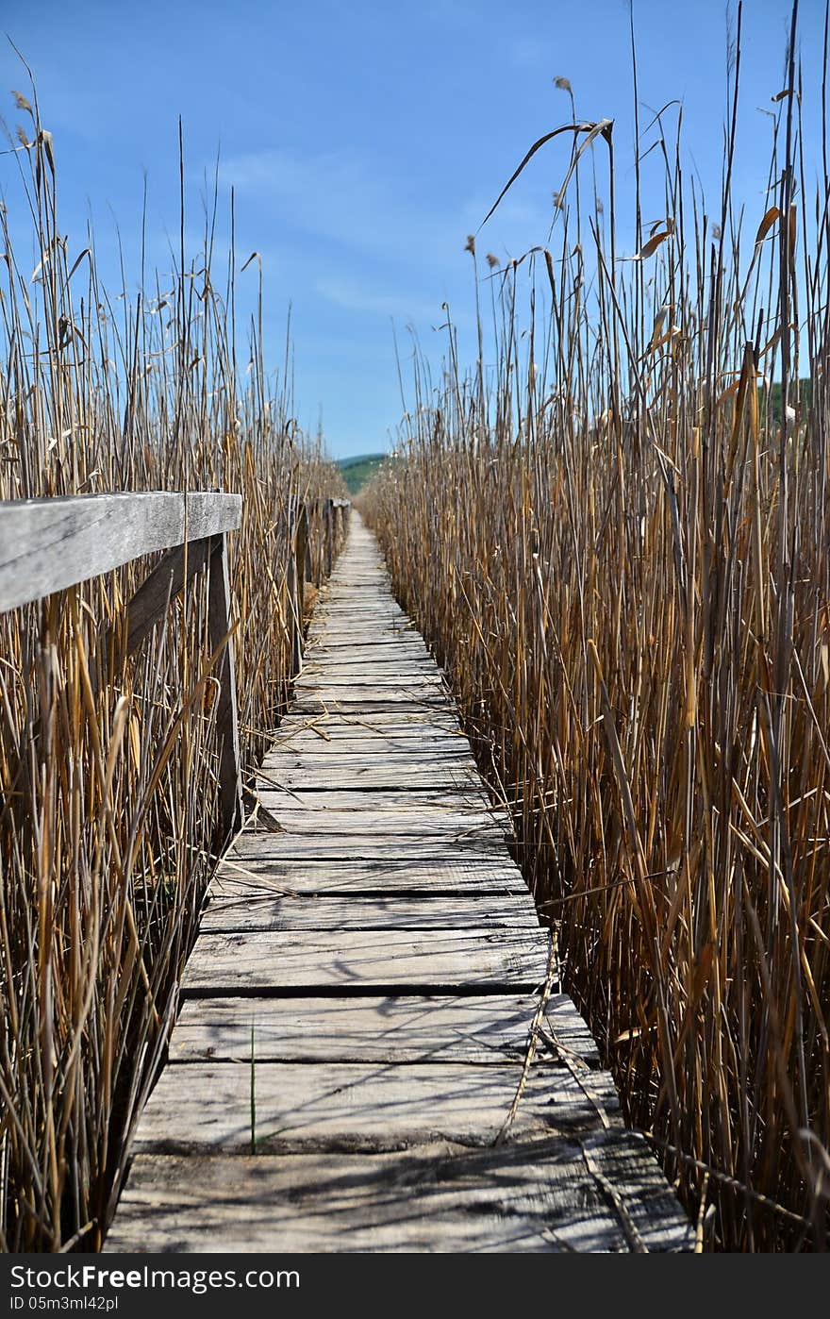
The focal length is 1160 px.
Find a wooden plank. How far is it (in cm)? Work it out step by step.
Position in the image: (409, 1203)
Endpoints: (121, 1211), (674, 1199)
Size in pixels = √((674 − 121)² + (1211 − 1199)²) = 553 px
Real size ≈ 85.6 cm
Depth = focal length × real size ÷ size in pixels = 1160 × 85.6 ÷ 553 = 179.6 cm
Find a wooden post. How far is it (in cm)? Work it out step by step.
Position in the image: (225, 688)
Endpoints: (218, 537), (225, 841)
Size in pixels = √((225 − 218)² + (841 − 537)²) = 304 px
Real size ≈ 83.2 cm
Depth = focal length × real size ÷ size in pixels = 1160 × 83.2 ÷ 304 = 317.5 cm
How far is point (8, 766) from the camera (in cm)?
203.2
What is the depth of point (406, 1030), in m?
2.212
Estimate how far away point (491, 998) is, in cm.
231.9
